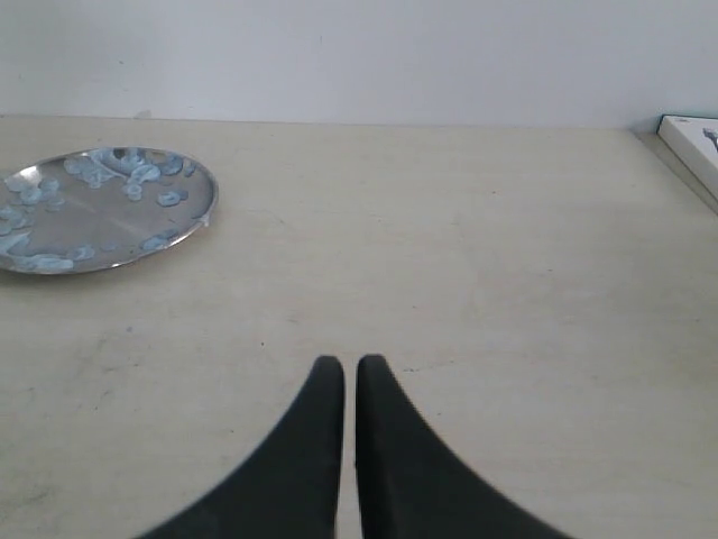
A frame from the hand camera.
Does the surface at (595, 399) appear deeper in the image than the plate located at (206, 211)? Yes or no?
Answer:
no
Next, the distance between the surface at (419, 291) and the plate located at (206, 211).
Answer:
approx. 0.192 m
Looking at this photo, what's the depth of the surface at (395, 20)?
Answer:
approx. 0.593 m
what's the real distance the surface at (692, 129) to the surface at (479, 71)
Answer:
approx. 0.251 m
How far does the surface at (692, 129) lie from the point of view of this shot?
Answer:
approx. 0.633 m
Would you say the surface at (129, 259) is behind the surface at (479, 71), depth-wise, from the camera's view? Yes or no?
Answer:
no
